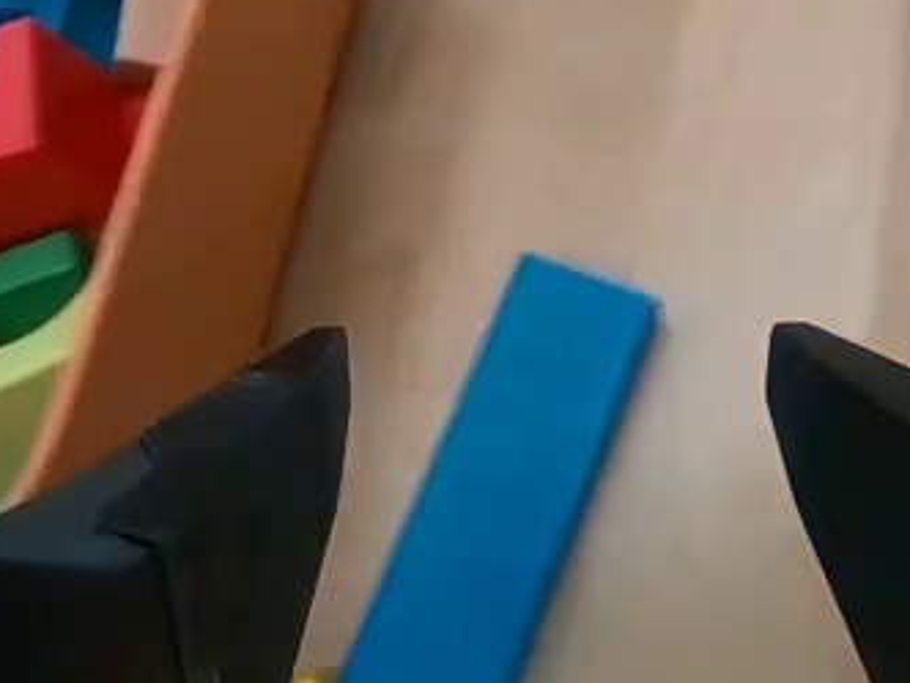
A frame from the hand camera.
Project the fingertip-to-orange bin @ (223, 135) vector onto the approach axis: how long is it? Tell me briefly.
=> I'd say 5.3 cm.
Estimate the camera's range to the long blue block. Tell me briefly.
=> Roughly 16.5 cm.
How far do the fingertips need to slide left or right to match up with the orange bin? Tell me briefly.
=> Close to 5.4 cm left.
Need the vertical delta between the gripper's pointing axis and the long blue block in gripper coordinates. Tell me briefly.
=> That's 4.5 cm down, gripper frame.
